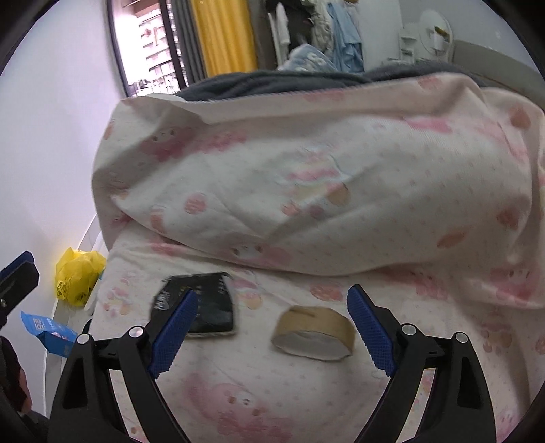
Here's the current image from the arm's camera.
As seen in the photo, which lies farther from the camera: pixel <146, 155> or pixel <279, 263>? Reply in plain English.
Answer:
Of pixel <146, 155> and pixel <279, 263>, the more remote from the camera is pixel <146, 155>.
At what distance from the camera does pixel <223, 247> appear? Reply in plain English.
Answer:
In camera coordinates, pixel <223, 247> has a depth of 18.2 centimeters.
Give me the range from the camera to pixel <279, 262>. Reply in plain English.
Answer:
The camera is separated from pixel <279, 262> by 17.1 centimeters.
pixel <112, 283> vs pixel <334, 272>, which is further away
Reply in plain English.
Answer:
Of pixel <112, 283> and pixel <334, 272>, the more remote from the camera is pixel <112, 283>.
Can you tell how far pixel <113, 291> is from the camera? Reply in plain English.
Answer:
In this image, the depth of pixel <113, 291> is roughly 18.1 centimeters.
